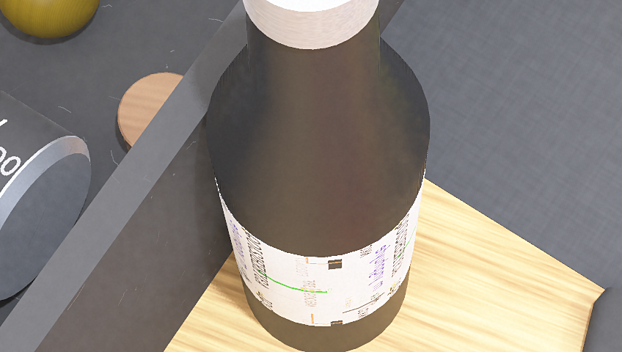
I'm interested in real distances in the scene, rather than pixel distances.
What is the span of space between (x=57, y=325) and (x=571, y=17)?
253 millimetres

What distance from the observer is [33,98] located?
0.516 meters

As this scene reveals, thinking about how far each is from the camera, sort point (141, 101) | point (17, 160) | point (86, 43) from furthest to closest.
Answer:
point (86, 43) > point (141, 101) > point (17, 160)

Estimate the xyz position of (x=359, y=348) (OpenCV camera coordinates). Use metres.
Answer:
(0.017, 0.061, 0.482)

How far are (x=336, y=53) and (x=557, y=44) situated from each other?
247mm

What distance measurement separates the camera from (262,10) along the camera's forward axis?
27.8cm

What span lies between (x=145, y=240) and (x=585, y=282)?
0.572ft

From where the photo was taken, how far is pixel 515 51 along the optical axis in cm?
52.1

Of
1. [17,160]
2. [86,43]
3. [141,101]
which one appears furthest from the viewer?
[86,43]

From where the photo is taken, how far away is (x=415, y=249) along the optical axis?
0.495 meters

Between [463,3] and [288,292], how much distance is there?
168mm

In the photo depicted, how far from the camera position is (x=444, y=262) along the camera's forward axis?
49.3 cm

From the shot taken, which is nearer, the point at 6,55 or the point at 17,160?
the point at 17,160

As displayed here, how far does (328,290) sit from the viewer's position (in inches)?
15.93

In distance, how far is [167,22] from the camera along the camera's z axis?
0.526 metres

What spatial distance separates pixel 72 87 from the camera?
1.697ft

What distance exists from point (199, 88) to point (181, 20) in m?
0.145

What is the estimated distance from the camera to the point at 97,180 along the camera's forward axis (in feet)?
1.652

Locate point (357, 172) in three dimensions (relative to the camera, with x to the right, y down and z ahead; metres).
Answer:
(0.012, -0.001, 0.338)

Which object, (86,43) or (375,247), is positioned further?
(86,43)

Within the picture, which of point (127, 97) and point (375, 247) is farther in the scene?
point (127, 97)

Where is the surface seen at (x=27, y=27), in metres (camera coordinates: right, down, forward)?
(-0.105, -0.055, 0.502)

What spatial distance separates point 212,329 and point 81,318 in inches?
4.29
